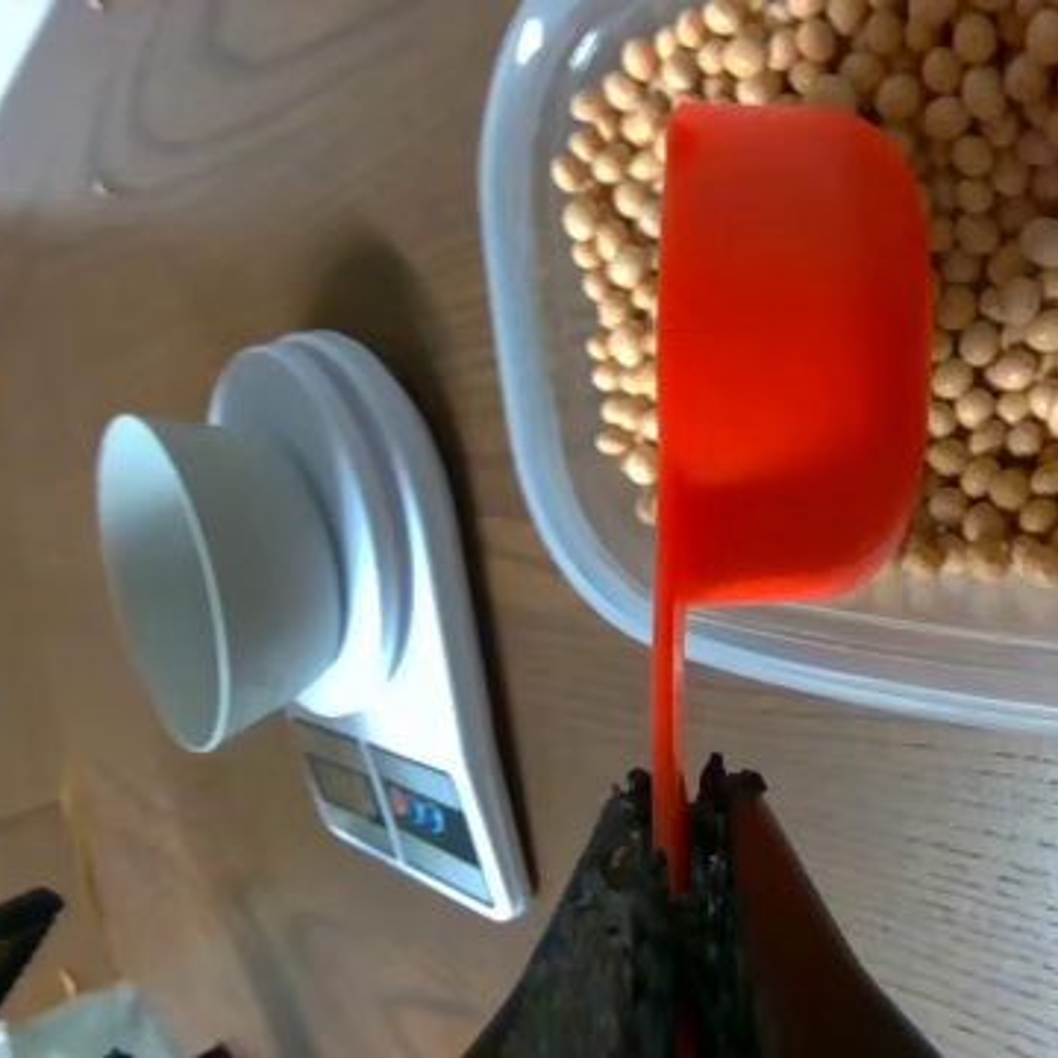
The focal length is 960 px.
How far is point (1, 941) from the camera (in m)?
0.389
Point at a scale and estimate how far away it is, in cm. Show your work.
Position in the image: (389, 721)
Opposite edges: (299, 336), (445, 894)
Span in pixels = sqrt((445 - 299)**2 + (894 - 336)**2) = 577 px
True span ~ 21.8 cm
Depth = focal length * true span / span in pixels = 960 * 21.8 / 577 = 36.3 cm
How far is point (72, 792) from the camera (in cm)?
96.8
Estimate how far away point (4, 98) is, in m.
0.659
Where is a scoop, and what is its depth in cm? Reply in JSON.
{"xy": [794, 224], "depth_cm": 9.6}
